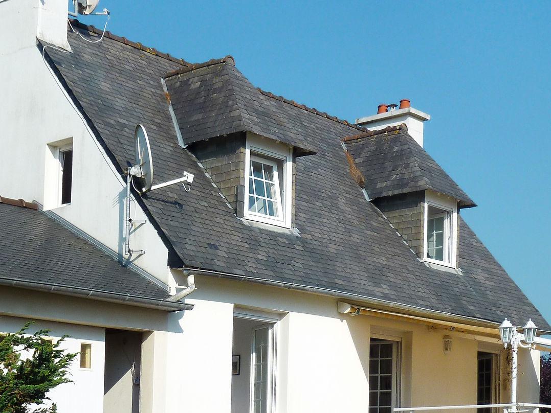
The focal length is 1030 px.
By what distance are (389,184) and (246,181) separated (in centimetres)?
479

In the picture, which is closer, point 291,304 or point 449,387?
point 291,304

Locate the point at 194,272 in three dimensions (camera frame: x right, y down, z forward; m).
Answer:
(-1.13, 0.92, 14.48)

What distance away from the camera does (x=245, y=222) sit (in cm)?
1676

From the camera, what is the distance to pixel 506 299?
2140 centimetres

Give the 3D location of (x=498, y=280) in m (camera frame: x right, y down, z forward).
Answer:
(4.84, 1.61, 22.04)

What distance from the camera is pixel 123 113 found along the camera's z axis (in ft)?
55.9

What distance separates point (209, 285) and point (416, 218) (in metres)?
6.74

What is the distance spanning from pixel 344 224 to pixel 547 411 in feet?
40.9

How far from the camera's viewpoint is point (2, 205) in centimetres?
1602

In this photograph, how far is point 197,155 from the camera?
17.7 m

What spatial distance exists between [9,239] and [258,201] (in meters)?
4.71

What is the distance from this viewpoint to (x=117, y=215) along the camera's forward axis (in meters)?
15.5

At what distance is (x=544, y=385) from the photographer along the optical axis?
102 feet

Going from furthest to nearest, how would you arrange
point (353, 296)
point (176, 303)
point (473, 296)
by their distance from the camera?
point (473, 296) → point (353, 296) → point (176, 303)

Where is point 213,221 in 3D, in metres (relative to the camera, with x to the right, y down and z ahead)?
(-0.96, 0.23, 16.11)

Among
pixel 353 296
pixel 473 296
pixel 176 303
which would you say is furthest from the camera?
pixel 473 296

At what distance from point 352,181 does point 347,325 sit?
15.9ft

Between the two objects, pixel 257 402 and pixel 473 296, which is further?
pixel 473 296

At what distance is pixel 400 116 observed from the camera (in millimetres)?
24091

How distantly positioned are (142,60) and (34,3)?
261 centimetres

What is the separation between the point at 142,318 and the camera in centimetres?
1431

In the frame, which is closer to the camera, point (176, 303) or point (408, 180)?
point (176, 303)
